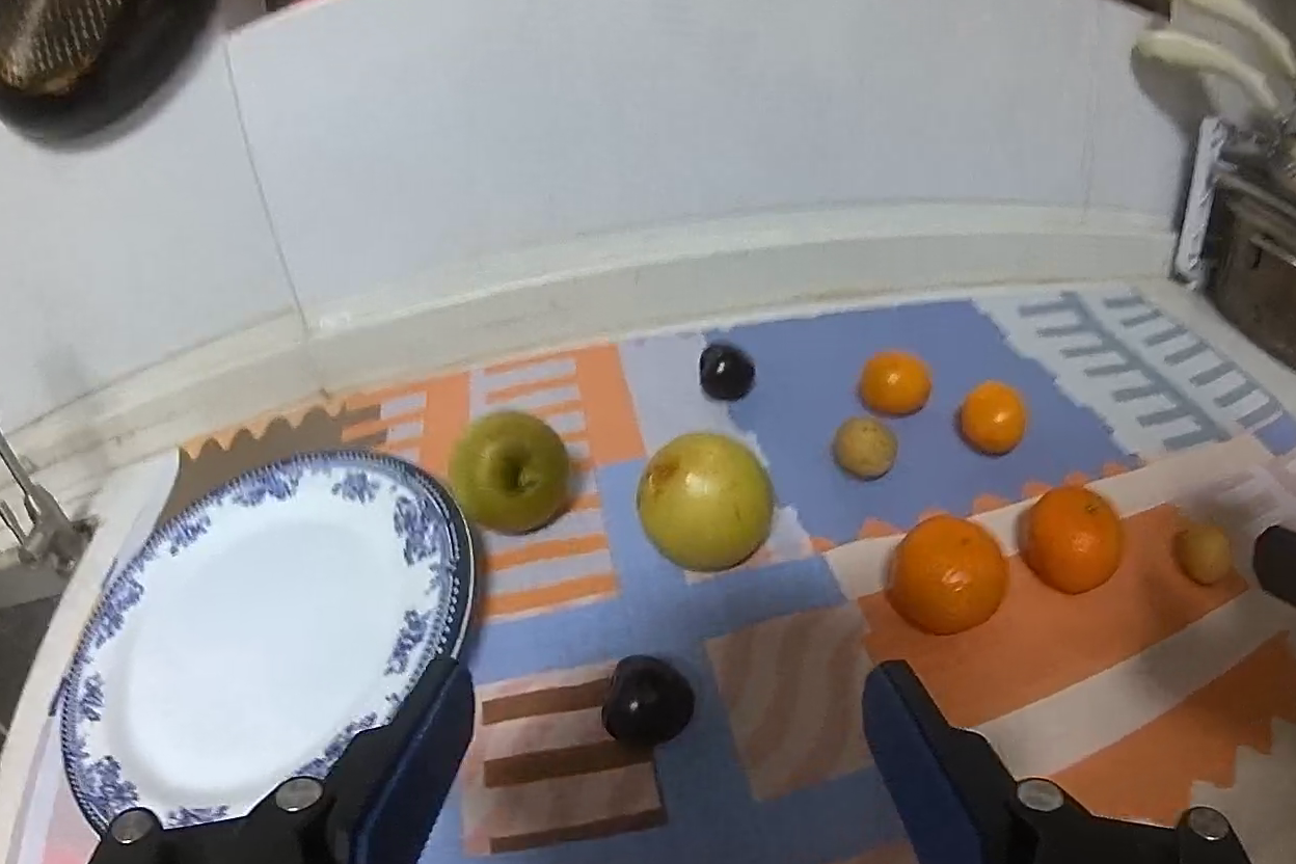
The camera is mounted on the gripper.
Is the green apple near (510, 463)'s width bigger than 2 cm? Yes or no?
Yes

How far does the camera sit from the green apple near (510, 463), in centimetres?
Looks like 23.7 cm.

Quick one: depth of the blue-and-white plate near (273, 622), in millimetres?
It's 228 mm away.

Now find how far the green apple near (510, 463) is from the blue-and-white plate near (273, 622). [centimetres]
Roughly 12.5 cm in a straight line.

